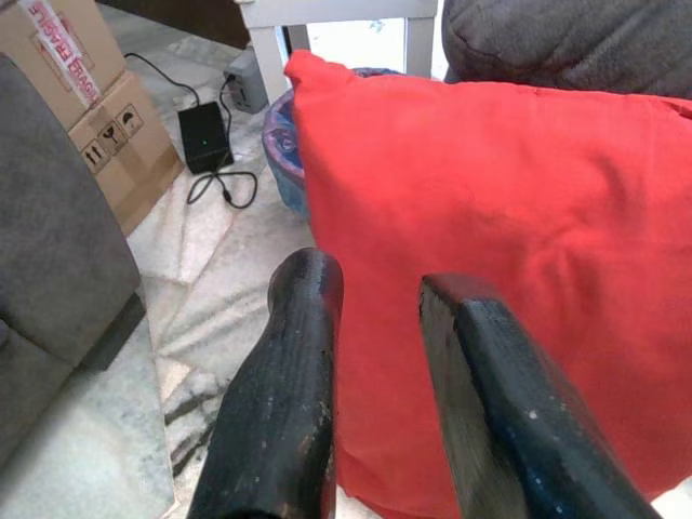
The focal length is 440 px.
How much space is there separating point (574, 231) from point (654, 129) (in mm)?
60

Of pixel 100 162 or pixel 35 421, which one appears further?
pixel 100 162

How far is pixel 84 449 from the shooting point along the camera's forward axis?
648 millimetres

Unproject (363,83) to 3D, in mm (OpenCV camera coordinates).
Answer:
(9, -107, 266)

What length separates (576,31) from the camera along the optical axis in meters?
0.235

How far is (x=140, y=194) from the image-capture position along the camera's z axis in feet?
2.856

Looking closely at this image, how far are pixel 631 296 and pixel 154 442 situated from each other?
656mm

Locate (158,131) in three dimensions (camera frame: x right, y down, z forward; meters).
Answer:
(-0.383, -0.257, 0.878)

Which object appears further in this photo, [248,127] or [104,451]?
[248,127]

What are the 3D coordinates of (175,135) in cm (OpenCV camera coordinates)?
(-41.3, -29.4, 104.3)

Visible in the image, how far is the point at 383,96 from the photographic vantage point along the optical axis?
0.260 metres

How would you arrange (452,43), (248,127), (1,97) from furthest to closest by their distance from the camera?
(248,127), (1,97), (452,43)

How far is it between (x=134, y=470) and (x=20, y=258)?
33.4 centimetres

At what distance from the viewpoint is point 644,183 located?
0.682ft

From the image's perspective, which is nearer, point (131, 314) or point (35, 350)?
point (35, 350)

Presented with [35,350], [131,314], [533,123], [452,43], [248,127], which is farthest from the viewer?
[248,127]

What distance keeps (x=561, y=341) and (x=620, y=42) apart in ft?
0.540

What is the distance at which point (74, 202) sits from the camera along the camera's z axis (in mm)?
557

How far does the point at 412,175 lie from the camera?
250 millimetres

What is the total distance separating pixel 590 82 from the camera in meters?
0.244

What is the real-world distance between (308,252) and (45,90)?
76.7 cm

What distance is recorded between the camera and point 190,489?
610mm

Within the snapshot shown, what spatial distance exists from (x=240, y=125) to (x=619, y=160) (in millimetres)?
945
